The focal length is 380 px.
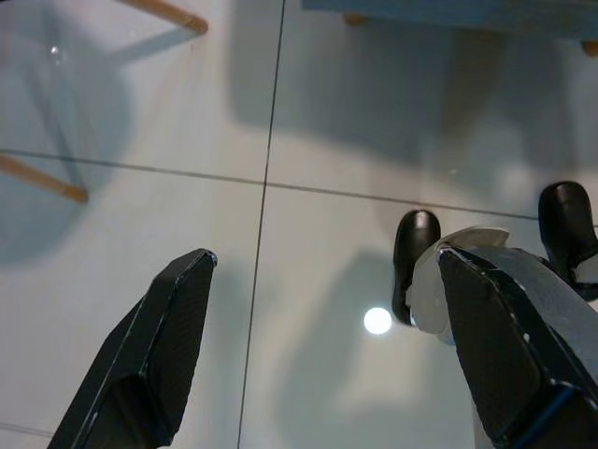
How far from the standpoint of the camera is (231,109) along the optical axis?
24.93 inches

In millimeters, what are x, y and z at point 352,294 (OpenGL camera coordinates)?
(87, -117, -634)

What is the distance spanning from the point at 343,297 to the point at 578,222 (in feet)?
1.234

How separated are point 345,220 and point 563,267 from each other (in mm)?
344

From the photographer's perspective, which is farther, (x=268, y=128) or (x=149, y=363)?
(x=268, y=128)

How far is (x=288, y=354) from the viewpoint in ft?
2.166

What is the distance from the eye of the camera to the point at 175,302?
8.1 centimetres

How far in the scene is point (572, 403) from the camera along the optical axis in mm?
64

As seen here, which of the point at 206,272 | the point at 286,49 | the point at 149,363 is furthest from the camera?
the point at 286,49

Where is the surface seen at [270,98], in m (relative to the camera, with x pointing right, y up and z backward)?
(-0.049, 0.205, -0.624)

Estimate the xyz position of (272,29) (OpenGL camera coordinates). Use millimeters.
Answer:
(-46, 318, -621)

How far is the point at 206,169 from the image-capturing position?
65.0cm

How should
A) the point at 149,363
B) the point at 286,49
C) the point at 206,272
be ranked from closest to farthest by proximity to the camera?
the point at 149,363, the point at 206,272, the point at 286,49

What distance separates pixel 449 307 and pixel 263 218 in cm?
54.0

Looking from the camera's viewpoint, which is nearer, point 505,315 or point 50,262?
point 505,315

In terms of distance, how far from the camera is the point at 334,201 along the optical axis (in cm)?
61.9

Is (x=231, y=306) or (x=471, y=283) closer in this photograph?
(x=471, y=283)

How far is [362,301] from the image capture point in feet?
2.083

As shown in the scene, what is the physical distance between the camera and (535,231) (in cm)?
61.3

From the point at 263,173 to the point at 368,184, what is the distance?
17.5cm

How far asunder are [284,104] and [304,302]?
12.94 inches

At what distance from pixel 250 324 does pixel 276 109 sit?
363 mm

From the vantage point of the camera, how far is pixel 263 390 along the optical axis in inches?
26.71
